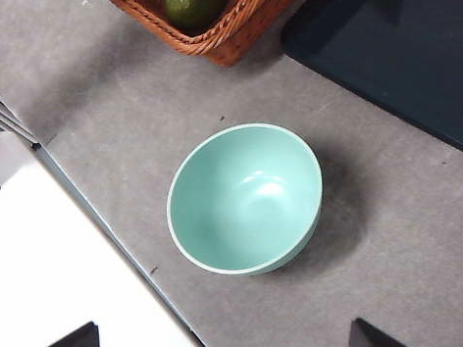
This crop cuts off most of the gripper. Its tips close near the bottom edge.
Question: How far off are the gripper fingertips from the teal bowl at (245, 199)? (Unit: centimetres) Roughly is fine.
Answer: Distance from the claw tips to the teal bowl at (245, 199) is estimated at 26 cm.

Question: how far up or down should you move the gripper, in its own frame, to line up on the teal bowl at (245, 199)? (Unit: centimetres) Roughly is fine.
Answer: The TCP, moving up or down in the gripper's own frame to center on the teal bowl at (245, 199), needs to go 4 cm down.

